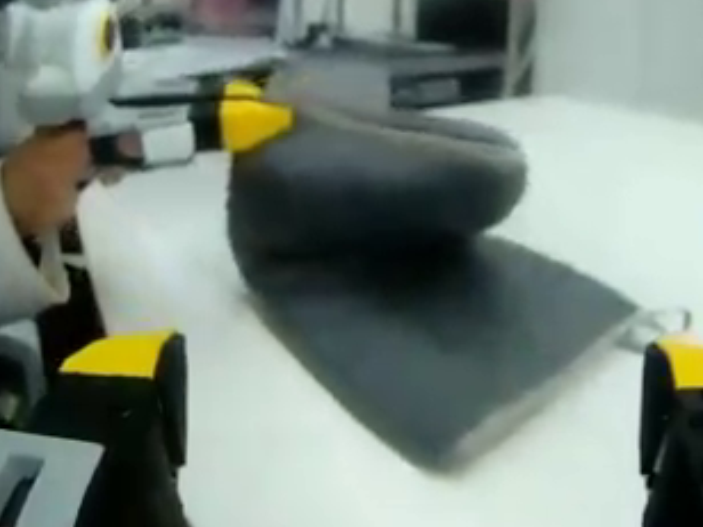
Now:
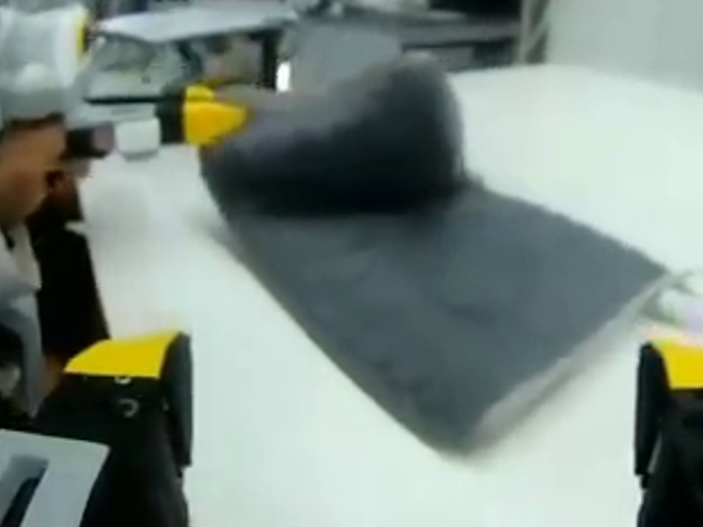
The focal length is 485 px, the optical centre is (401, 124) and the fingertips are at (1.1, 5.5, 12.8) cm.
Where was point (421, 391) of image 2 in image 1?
[404, 416]
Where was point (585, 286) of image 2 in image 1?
[557, 322]
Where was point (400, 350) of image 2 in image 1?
[386, 377]
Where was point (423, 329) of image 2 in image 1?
[407, 362]
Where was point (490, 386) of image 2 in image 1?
[465, 413]
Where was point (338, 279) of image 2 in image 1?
[335, 310]
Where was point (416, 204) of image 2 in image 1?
[408, 237]
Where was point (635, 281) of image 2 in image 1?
[607, 318]
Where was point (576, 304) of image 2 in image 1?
[547, 340]
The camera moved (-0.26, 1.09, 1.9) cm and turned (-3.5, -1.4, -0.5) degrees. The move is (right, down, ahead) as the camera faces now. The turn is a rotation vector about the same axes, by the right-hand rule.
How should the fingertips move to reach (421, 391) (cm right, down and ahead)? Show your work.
Match in image 1: (404, 416)
Lens distortion: too large to triangulate
Estimated depth ≈ 18.4 cm
Right of the camera ≈ 0.8 cm
Down from the camera ≈ 11.4 cm
From the fingertips = (right, down, depth) - fingertips = (0.8, 11.4, 18.4) - (1.1, 5.5, 12.8) = (-0.3, 5.9, 5.6) cm
If I closed now, would that point be between the fingertips? no
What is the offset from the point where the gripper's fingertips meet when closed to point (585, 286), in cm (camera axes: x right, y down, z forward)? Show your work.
Match in image 1: (557, 322)
Lens distortion: noticeable, but triangulation still works here
With the camera's turn undone = (557, 322) rotated by (3.5, 1.4, 0.5) degrees = (565, 291)
Disparity in x = 565 - 585 = -20 px
Pixels from centre = 565 - 401 = 164 px
Depth = (focal length * move right - pixels from centre * move ahead) / disparity = (485 * (-0.26) - 164 * 1.9) / (-20) = (-126.1 - 311.6) / (-20) = -437.7 / (-20) = 21.9 cm
Right of the camera ≈ 9.1 cm
Down from the camera ≈ 8.1 cm
From the fingertips = (right, down, depth) - fingertips = (9.1, 8.1, 21.9) - (1.1, 5.5, 12.8) = (8.0, 2.6, 9.1) cm
If I closed now, would that point be between the fingertips? no
